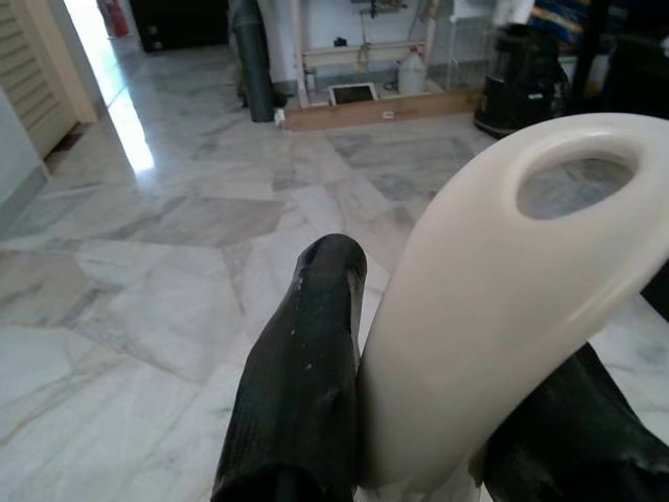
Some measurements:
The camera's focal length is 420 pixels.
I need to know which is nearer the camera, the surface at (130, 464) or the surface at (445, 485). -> the surface at (445, 485)
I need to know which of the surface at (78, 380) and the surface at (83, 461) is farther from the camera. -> the surface at (78, 380)
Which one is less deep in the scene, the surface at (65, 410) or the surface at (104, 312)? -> the surface at (65, 410)
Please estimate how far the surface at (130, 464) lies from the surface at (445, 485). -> 91.6 cm
